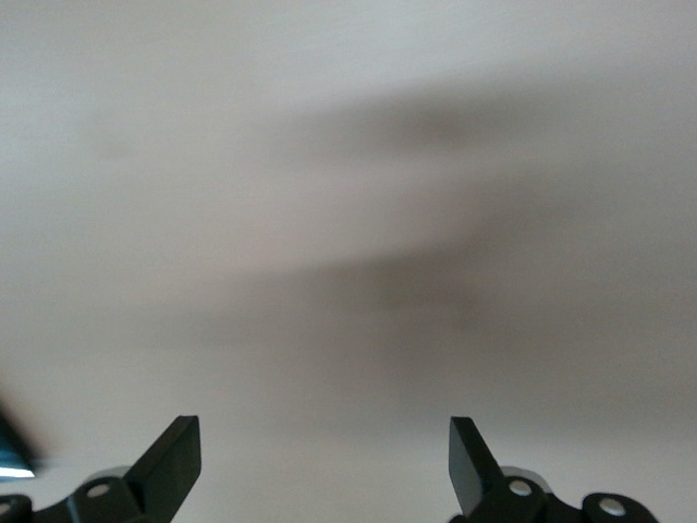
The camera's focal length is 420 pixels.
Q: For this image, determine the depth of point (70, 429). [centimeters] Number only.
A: 39.3
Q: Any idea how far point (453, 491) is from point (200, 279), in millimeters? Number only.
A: 260
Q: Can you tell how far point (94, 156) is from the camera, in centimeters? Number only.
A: 26.4
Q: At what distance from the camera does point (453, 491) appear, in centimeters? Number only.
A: 34.0
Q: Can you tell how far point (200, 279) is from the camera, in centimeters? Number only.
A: 29.2
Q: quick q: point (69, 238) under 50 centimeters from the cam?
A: Yes
